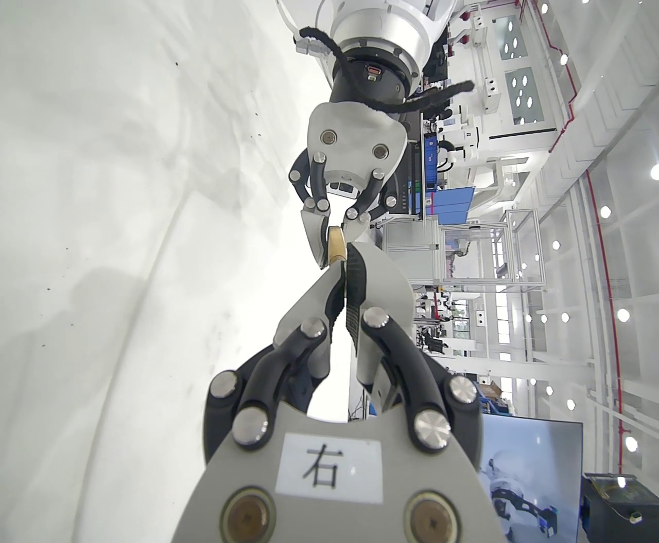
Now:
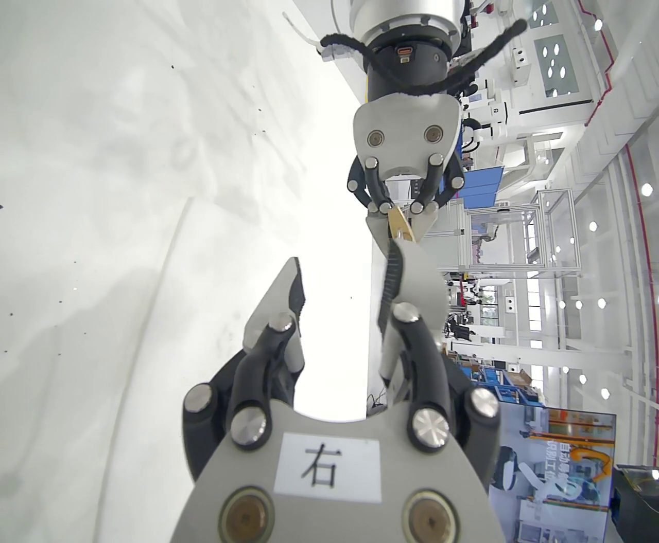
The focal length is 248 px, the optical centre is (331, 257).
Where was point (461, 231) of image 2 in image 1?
[436, 246]
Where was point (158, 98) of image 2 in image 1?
[158, 98]
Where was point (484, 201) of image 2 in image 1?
[456, 218]
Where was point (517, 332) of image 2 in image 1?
[487, 345]
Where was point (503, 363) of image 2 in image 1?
[475, 375]
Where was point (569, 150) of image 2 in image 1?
[534, 174]
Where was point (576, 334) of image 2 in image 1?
[542, 347]
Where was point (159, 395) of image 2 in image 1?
[144, 396]
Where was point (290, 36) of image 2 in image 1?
[284, 51]
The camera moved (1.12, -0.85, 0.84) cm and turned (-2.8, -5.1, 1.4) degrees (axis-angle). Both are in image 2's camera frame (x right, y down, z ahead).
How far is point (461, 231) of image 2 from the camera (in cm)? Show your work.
In image 1: (436, 246)
Lens distortion: small
Corrected for the turn = (436, 246) rotated by (2.8, 5.1, -1.4) degrees = (463, 230)
Shift in x = 463 - 461 = 2 px, too small to triangulate
Estimated depth ≈ 286.7 cm
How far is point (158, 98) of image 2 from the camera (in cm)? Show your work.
In image 1: (158, 98)
Lens distortion: too large to triangulate
Estimated depth ≈ 18.3 cm
